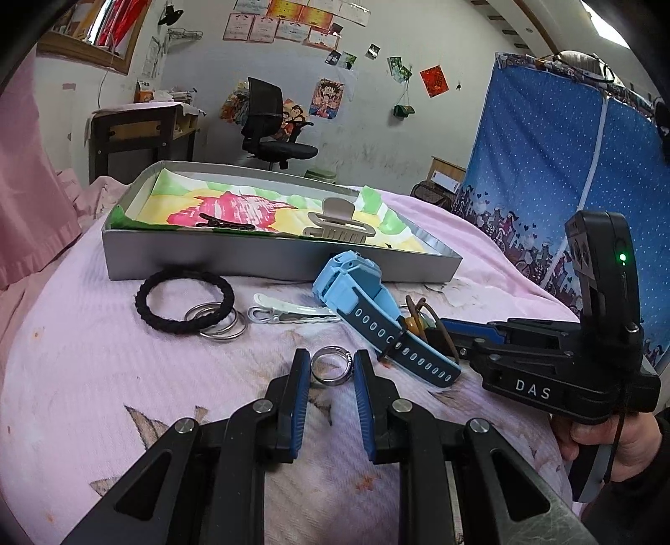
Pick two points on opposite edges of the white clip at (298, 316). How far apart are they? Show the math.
Physical size: about 4.2 cm
Edge pixels: (252, 306), (324, 322)
Apparent size = sqrt((324 - 252)^2 + (322 - 306)^2) = 74 px
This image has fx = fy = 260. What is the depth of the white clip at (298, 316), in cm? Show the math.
Depth = focal length * physical size / apparent size = 260 * 4.2 / 74 = 14.8 cm
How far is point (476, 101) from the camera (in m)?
2.12
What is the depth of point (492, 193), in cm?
116.3
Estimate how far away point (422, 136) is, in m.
2.27
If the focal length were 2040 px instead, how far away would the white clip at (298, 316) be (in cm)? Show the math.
Depth = focal length * physical size / apparent size = 2040 * 4.2 / 74 = 115.8 cm
